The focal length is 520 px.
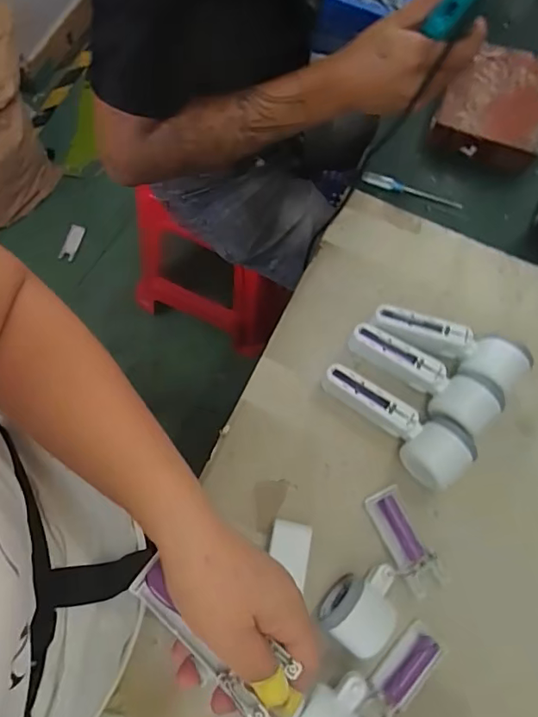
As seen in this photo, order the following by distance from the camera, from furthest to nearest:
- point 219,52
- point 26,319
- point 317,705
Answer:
point 219,52
point 317,705
point 26,319

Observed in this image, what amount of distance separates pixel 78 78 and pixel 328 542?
1550mm

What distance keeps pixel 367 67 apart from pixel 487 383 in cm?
33.4

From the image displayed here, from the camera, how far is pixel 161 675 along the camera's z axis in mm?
479

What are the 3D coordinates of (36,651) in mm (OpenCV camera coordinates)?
(-149, 188, 315)

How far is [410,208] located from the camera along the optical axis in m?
0.667

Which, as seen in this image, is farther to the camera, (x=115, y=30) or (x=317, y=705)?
(x=115, y=30)

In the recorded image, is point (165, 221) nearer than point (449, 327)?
No

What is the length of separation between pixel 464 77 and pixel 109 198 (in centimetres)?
99.8

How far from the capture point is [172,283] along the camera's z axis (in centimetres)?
123.3

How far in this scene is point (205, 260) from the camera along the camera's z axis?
48.87 inches

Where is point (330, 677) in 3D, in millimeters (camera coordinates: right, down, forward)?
(57, 301, 486)

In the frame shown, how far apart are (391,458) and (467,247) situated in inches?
10.92

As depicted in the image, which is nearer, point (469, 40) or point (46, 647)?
point (46, 647)

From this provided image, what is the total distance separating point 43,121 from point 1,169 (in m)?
0.346

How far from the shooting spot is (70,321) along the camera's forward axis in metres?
0.307

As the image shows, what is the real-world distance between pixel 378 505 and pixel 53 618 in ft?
1.087

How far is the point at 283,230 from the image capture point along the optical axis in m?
0.824

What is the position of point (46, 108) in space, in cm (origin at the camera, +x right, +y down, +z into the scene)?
(-64.0, -71.8, 144.5)

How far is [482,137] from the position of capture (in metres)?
0.659

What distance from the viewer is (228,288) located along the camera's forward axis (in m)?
1.276

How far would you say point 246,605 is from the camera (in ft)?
0.850

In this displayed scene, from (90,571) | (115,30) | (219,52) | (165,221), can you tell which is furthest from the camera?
(165,221)
